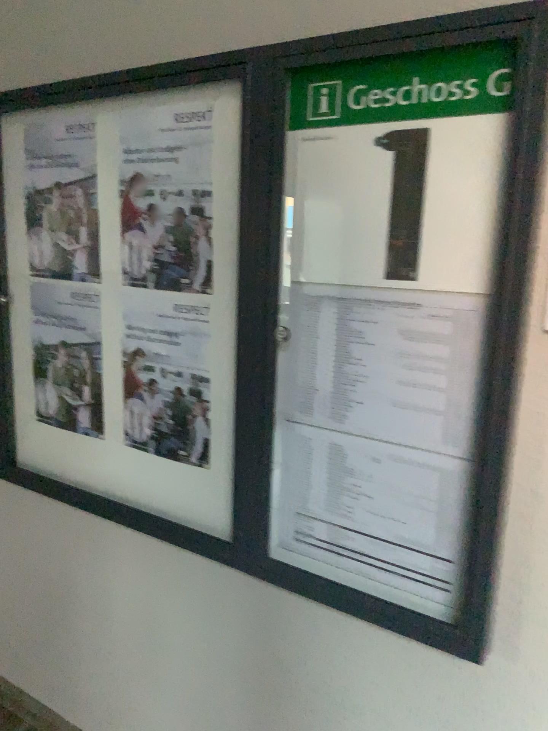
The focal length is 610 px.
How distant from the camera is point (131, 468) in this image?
65.1 inches

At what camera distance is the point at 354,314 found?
1.22 metres

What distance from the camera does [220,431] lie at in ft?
4.79

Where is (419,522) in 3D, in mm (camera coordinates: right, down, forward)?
(291, 328, 1207)

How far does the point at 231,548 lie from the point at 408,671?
0.46 metres

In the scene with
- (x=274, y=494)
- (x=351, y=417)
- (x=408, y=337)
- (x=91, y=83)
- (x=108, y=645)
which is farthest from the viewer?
(x=108, y=645)

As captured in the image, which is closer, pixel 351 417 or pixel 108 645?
pixel 351 417

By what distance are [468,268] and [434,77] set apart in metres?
0.34

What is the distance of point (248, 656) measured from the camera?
1515 mm

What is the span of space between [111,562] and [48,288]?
811 mm

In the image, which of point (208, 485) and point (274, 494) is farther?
point (208, 485)

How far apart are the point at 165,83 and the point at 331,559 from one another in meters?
1.13

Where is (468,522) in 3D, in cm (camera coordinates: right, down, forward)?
(36, 31, 113)

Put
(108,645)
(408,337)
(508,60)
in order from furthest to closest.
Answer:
(108,645)
(408,337)
(508,60)

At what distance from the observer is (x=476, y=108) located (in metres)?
1.04

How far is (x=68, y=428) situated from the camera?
69.7 inches

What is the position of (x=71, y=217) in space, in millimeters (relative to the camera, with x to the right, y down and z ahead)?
(-545, -380, 1644)

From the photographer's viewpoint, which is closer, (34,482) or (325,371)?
(325,371)

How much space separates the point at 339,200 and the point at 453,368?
0.40m

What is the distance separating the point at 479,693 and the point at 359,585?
30cm

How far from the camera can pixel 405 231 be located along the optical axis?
1.14m

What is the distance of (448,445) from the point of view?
1.15m

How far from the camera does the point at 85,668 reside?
1898 millimetres
